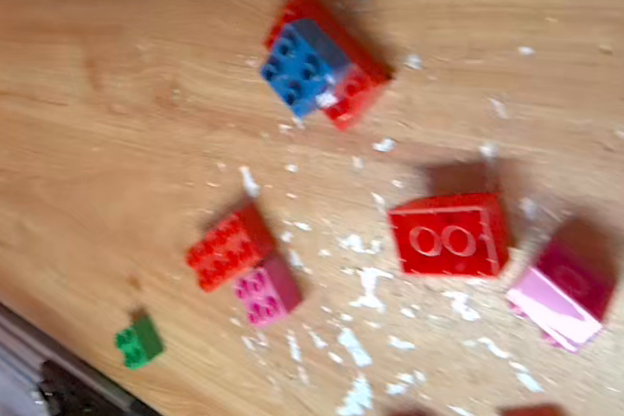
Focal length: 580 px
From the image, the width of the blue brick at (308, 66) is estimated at 3.6 centimeters.
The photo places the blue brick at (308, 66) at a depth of 27.4 centimeters.
